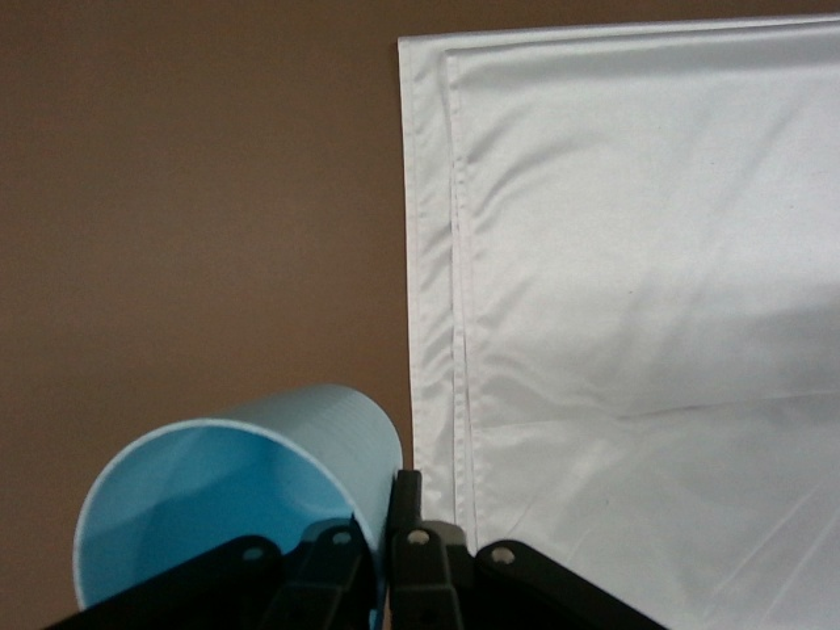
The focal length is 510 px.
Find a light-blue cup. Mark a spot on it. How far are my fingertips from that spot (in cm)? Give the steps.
Where the fingertips would meet: pixel (392, 513), depth ≈ 16.4 cm
Light-blue cup: pixel (278, 465), depth ≈ 20.9 cm
Ahead = object depth - fingertip depth = 20.9 - 16.4 = 4.5 cm
Right of the fingertips ≈ -4.9 cm
Down from the fingertips ≈ -0.3 cm
Total distance = sqrt(ahead^2 + right^2 + down^2) = sqrt(4.5^2 + (-4.9)^2 + (-0.3)^2) = 6.7 cm
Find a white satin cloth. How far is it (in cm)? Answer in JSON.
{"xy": [622, 189], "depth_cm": 48.0}
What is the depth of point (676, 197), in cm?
48.0
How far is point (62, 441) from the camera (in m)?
0.516
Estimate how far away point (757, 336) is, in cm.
49.4
